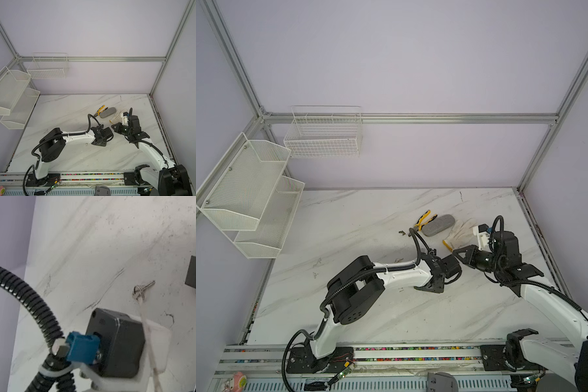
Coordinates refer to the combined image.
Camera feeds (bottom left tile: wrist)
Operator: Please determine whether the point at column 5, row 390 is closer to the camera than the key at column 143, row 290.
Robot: No.
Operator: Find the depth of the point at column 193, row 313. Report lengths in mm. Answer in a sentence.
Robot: The point at column 193, row 313 has a depth from the camera of 264 millimetres.
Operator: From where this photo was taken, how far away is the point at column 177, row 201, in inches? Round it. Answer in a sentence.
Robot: The range from the camera to the point at column 177, row 201 is 12 inches.
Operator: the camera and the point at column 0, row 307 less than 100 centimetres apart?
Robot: Yes.
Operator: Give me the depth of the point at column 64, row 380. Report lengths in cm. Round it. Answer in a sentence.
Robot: Measured from the camera, the point at column 64, row 380 is 16 centimetres away.
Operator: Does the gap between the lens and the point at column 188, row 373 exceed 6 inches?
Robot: Yes.
